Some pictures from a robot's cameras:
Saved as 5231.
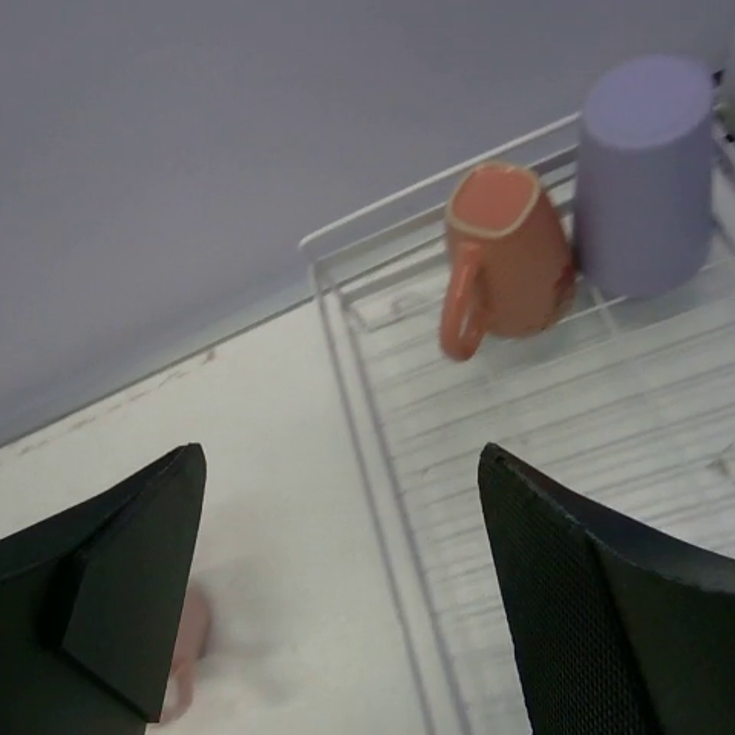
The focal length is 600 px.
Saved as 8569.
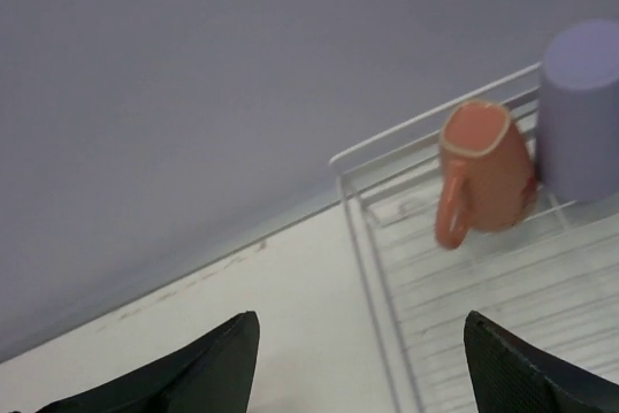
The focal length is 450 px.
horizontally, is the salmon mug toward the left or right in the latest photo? right
